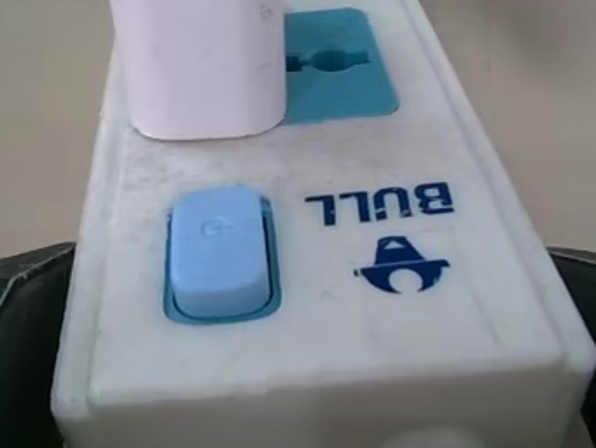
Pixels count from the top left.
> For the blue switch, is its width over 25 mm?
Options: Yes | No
No
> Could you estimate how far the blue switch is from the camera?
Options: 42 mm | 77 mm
77 mm
